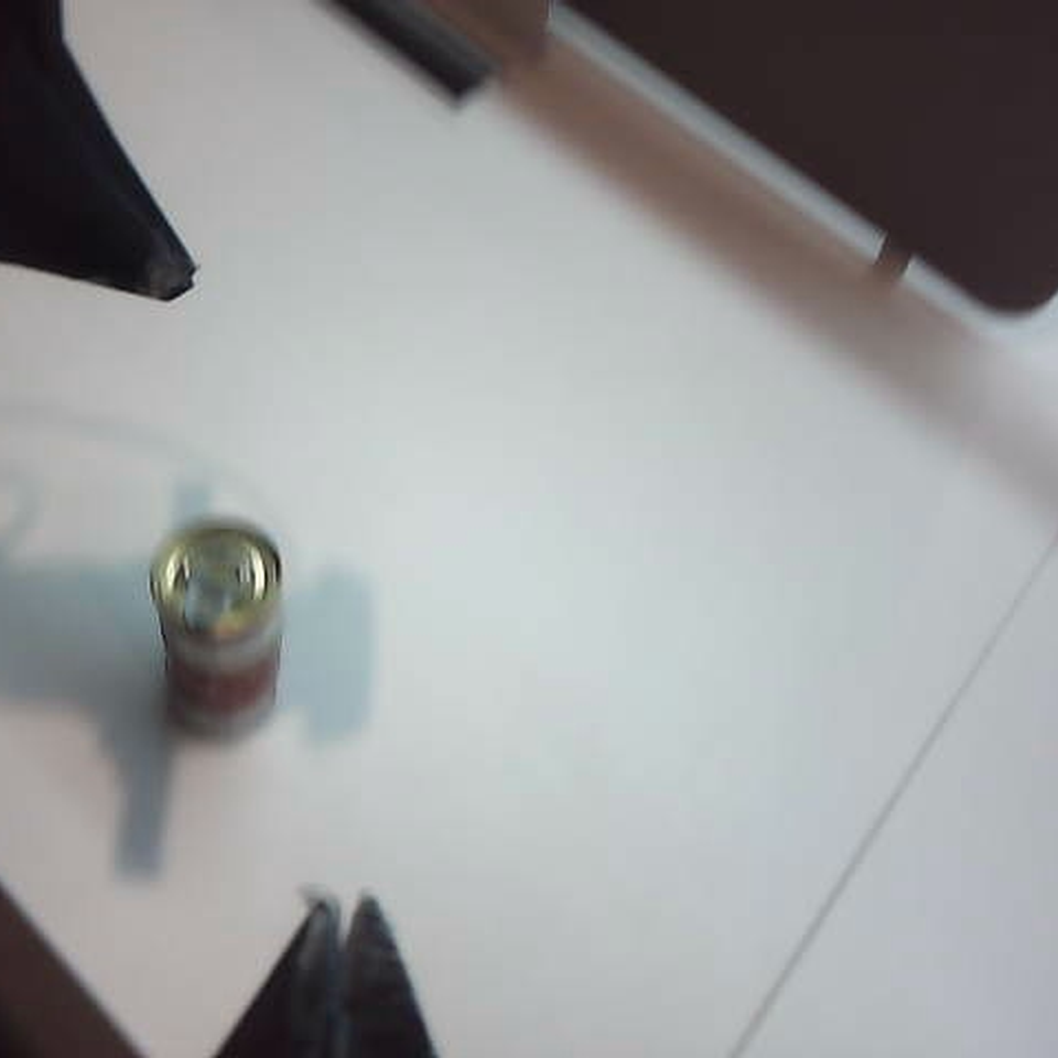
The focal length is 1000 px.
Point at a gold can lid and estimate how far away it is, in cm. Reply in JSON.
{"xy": [214, 578], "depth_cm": 40.4}
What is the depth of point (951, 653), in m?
0.579
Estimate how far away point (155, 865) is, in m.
0.451
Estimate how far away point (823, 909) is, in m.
0.493
